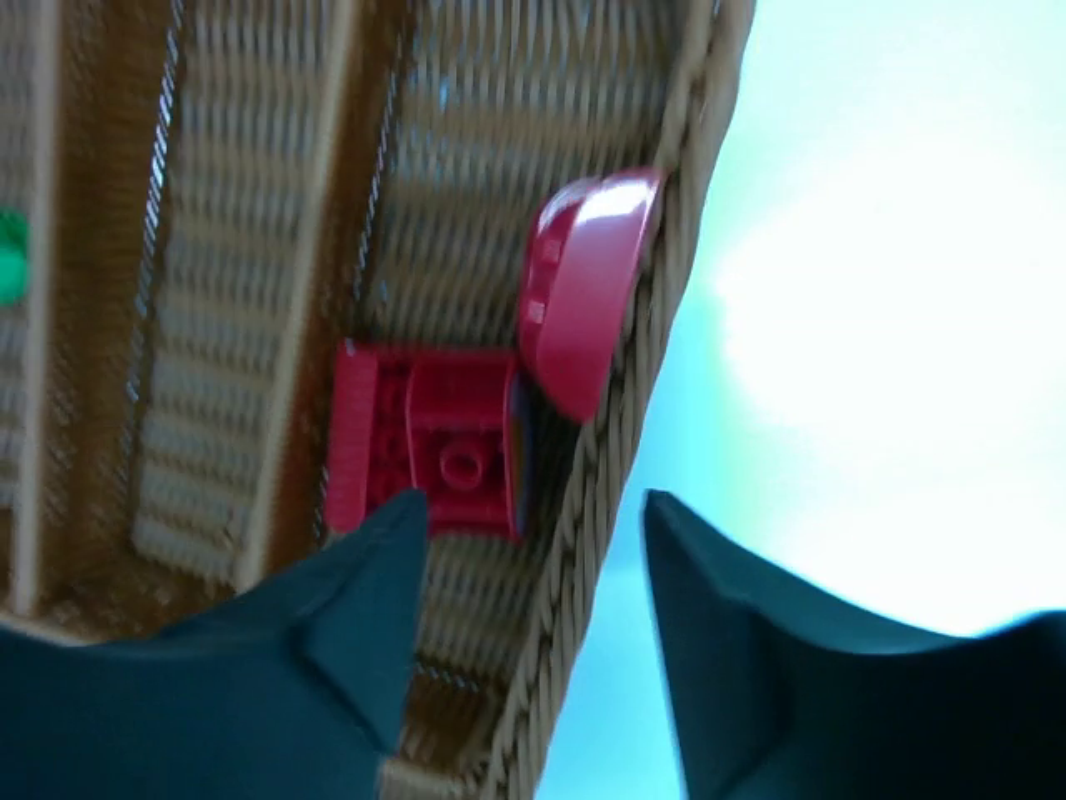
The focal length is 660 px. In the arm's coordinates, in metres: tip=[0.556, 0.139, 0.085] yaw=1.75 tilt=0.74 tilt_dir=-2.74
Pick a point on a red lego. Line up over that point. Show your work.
Red lego: at (430, 420)
Spot straight below the gripper: (560, 466)
Offset right in the image ≈ -0.041 m
Offset up in the image ≈ 0.011 m
Image right, in the arm's axes = (cos(yaw), sin(yaw)) = (cos(1.75), sin(1.75)) = (-0.178, 0.984)
Image up, in the arm's axes = (-sin(yaw), cos(yaw)) = (-0.984, -0.178)
Move = offset right × image right + offset up × image up = -0.041 × (-0.178, 0.984) + 0.011 × (-0.984, -0.178) = (-0.004, -0.042) m
Goal = tip + move = (0.556, 0.139) + (-0.004, -0.042) = (0.552, 0.097) m
Length of the move = √((-0.004)² + (-0.042)²) = 0.042 m
Lined up already (within 0.02 m)? 0.042 ≥ 0.02, so no
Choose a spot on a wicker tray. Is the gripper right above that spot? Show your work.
Wicker tray: at (257, 182)
Spot straight below the gripper: (560, 466)
Offset right in the image ≈ -0.118 m
Offset up in the image ≈ 0.091 m
Image right, in the arm's axes = (cos(yaw), sin(yaw)) = (cos(1.75), sin(1.75)) = (-0.178, 0.984)
Image up, in the arm's axes = (-sin(yaw), cos(yaw)) = (-0.984, -0.178)
Move = offset right × image right + offset up × image up = -0.118 × (-0.178, 0.984) + 0.091 × (-0.984, -0.178) = (-0.069, -0.132) m
Goal = tip + move = (0.556, 0.139) + (-0.069, -0.132) = (0.487, 0.007) m
Length of the move = √((-0.069)² + (-0.132)²) = 0.149 m
Lined up (within 0.02 m)? 0.149 ≥ 0.02, so no
